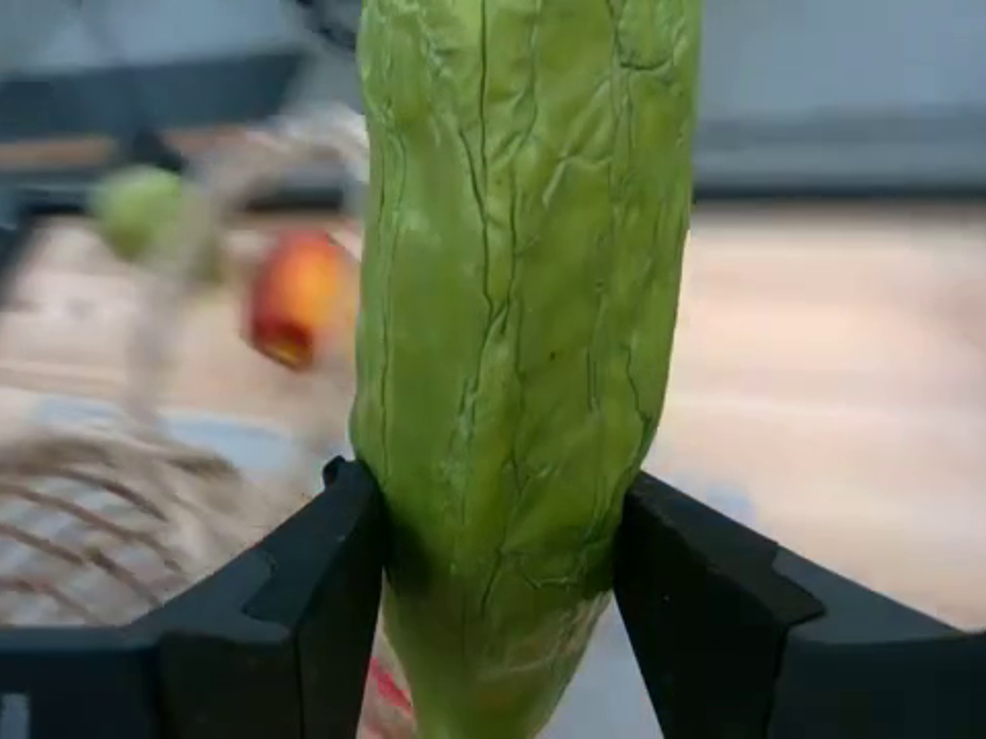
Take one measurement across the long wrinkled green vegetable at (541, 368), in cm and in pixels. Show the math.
Physical size ~ 4.2 cm
Edges: (355, 365), (665, 371)
Size in the image = sqrt((665 - 355)**2 + (371 - 365)**2) = 310 px
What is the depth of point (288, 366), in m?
0.458
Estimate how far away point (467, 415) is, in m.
0.082
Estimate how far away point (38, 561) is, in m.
0.293
